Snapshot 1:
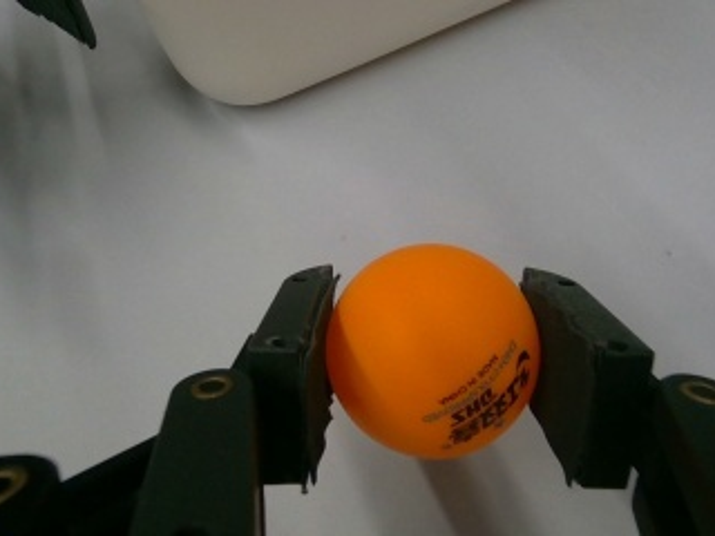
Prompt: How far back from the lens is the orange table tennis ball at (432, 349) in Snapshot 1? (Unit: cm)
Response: 6.7

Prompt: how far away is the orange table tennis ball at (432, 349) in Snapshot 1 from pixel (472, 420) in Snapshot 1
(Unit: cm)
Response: 1.3

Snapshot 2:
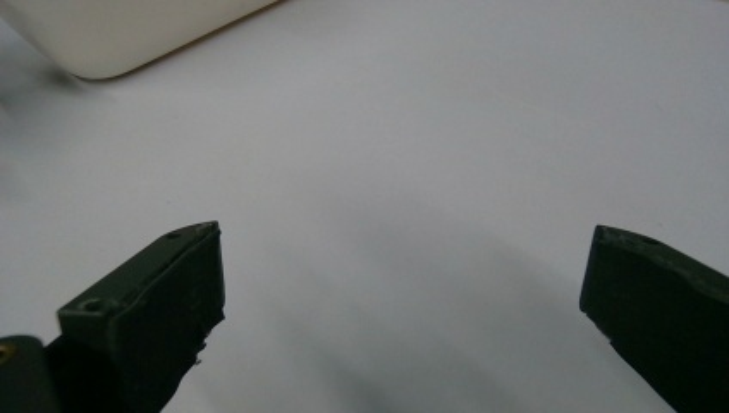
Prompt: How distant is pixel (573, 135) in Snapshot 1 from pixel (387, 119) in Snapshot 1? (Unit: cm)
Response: 7.0

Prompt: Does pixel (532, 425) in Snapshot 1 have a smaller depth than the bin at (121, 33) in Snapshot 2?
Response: Yes.

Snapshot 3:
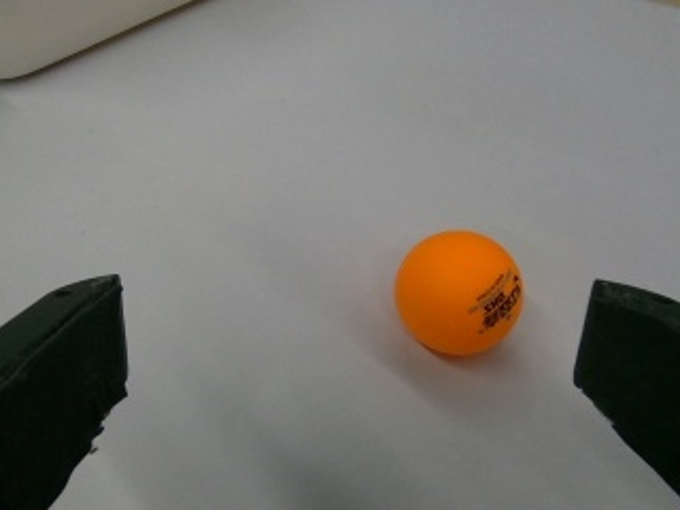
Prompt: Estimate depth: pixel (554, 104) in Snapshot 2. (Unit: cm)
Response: 20.6

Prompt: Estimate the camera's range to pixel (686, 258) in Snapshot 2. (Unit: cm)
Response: 7.1

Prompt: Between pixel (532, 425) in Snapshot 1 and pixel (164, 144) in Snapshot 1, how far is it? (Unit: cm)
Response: 17.5

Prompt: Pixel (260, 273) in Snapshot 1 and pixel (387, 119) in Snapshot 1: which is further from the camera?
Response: pixel (387, 119) in Snapshot 1

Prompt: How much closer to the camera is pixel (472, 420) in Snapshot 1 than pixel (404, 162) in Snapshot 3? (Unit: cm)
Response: 14.7

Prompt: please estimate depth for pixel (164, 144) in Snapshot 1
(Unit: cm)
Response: 20.4

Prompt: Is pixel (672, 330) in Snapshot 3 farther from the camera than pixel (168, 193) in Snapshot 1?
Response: No.

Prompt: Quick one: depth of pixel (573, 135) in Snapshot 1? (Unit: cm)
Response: 17.4

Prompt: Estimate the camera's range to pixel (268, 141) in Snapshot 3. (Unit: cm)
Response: 22.6

